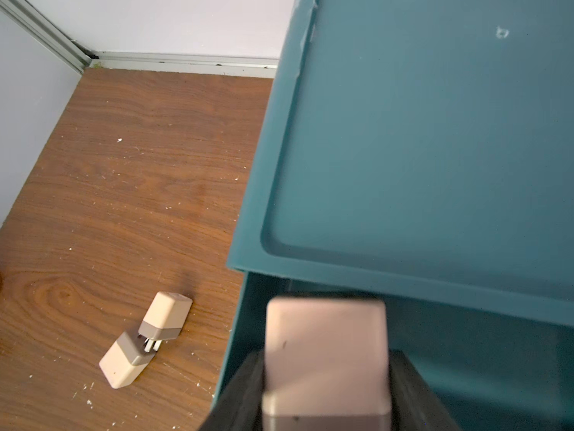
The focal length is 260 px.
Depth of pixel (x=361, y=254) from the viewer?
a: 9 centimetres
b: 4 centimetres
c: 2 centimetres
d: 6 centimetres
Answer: a: 9 centimetres
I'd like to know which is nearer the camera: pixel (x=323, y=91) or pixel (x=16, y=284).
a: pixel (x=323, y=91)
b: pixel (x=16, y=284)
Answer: a: pixel (x=323, y=91)
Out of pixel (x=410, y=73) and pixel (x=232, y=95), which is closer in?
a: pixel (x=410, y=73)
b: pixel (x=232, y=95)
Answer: a: pixel (x=410, y=73)
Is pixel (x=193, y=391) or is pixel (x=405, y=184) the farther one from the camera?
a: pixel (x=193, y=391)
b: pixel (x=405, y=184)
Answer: a: pixel (x=193, y=391)
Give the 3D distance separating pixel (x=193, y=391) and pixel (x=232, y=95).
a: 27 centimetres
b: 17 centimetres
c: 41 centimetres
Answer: c: 41 centimetres
